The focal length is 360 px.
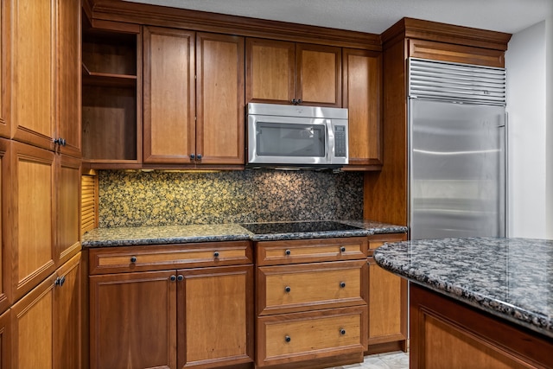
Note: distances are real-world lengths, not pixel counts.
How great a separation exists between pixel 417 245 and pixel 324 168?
1.49 metres

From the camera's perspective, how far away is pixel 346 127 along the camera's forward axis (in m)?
2.67

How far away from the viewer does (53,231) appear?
1.52m

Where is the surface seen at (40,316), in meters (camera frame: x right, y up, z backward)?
(-0.90, -0.50, -1.36)

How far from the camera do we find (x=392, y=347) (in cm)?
265

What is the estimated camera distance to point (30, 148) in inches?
50.0

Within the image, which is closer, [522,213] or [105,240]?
[105,240]

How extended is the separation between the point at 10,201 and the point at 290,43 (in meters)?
2.10

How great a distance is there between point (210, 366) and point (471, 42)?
2.97 metres

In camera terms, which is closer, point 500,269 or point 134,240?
point 500,269

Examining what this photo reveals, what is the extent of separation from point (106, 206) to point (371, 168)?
2.01m

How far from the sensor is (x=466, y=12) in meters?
2.46

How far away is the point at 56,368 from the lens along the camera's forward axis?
1.54 meters

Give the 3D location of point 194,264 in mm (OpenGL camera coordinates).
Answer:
(-496, -483, -2178)

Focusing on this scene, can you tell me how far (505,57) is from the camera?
9.44 feet

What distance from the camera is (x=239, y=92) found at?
8.31ft

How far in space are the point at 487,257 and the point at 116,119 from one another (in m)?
2.43

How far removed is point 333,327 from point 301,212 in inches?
37.8

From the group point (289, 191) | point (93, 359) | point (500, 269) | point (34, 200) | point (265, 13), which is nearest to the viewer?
point (500, 269)

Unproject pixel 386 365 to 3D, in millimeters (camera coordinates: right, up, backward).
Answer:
(755, -1238, -2457)

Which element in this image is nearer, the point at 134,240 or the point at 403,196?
the point at 134,240

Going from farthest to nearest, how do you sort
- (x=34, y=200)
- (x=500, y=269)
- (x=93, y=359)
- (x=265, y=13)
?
(x=265, y=13) > (x=93, y=359) > (x=34, y=200) > (x=500, y=269)

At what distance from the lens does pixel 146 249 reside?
2111mm
